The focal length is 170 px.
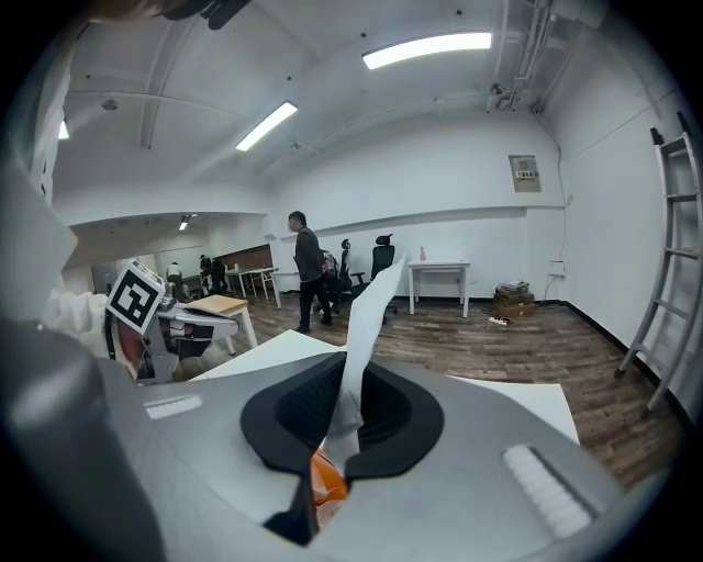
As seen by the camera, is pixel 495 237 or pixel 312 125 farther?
pixel 312 125

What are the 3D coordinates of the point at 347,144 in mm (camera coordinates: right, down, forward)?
(-59, -2122, 2262)

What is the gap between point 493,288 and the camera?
1815mm

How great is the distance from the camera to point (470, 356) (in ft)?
3.697

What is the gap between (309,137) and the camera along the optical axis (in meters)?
2.201

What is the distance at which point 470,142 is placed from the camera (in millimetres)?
1475

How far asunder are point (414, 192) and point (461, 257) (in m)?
1.082

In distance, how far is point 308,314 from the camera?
1.868 metres

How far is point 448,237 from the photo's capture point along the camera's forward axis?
199.4 centimetres

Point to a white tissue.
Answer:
(368, 319)

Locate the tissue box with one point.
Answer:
[327, 484]

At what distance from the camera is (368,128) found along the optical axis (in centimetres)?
201.8

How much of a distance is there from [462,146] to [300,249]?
2.417m

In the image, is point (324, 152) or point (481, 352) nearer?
point (481, 352)

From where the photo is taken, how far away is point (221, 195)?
2.381 meters

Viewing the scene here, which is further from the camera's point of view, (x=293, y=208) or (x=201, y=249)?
(x=201, y=249)

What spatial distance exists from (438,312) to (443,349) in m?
0.763

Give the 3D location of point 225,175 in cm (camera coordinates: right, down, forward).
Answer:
(-234.2, -187.2, 235.5)

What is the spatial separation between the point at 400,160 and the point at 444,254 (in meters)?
1.438
